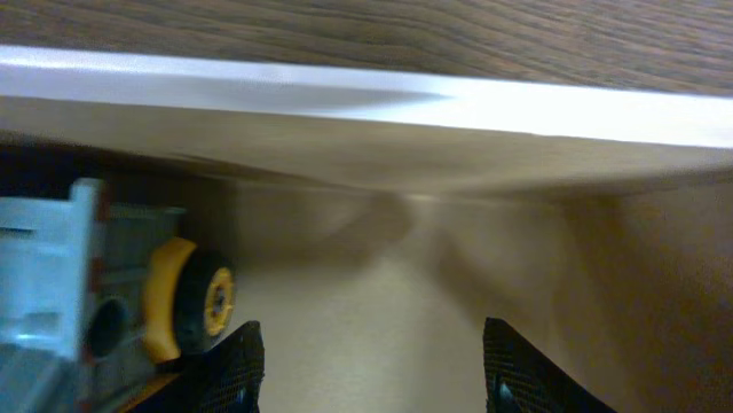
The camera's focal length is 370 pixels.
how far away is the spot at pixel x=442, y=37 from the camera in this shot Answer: 14.8 cm
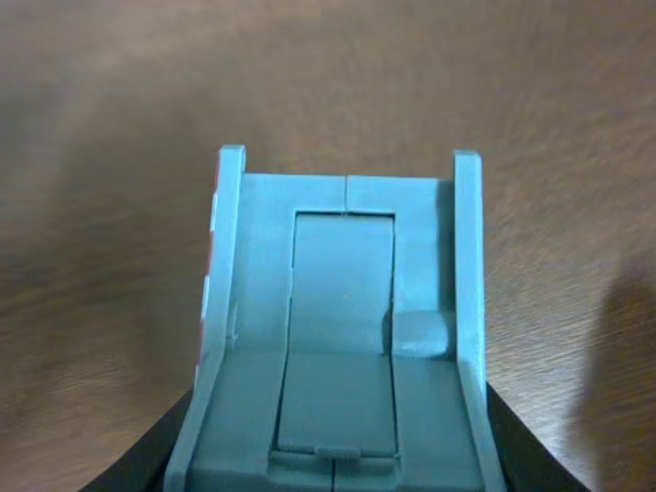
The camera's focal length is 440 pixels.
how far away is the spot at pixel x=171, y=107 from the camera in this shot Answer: 19.2 cm
